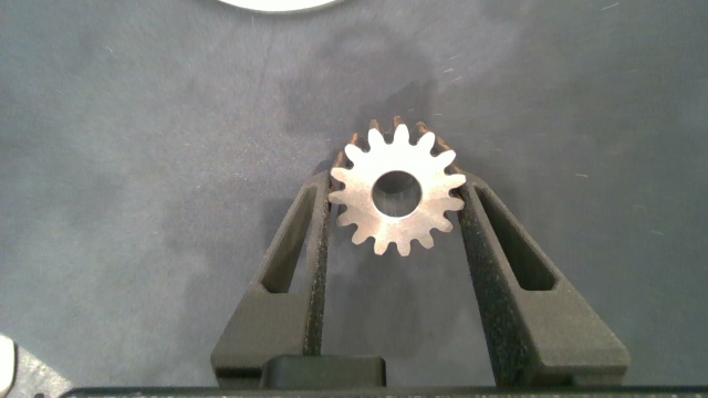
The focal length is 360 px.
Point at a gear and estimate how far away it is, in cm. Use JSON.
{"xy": [396, 161], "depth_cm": 10.5}
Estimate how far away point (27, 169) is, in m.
0.165
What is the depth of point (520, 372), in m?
0.070
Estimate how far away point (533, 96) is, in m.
0.142
